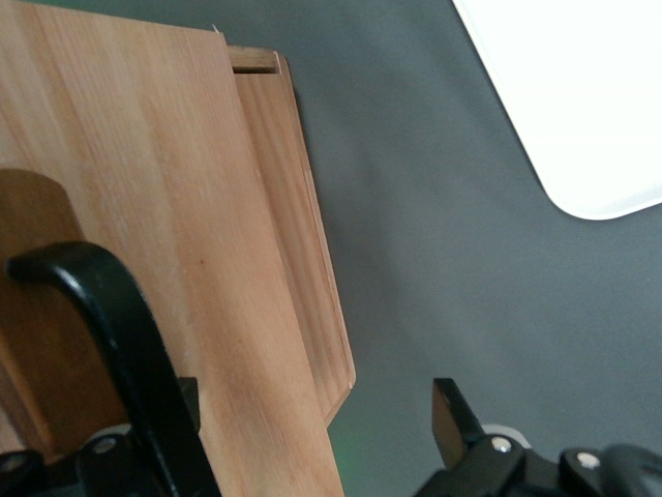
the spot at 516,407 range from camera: 0.368 m.
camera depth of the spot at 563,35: 0.253 m.
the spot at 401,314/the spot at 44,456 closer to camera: The spot at 44,456.
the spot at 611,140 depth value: 0.260 m.
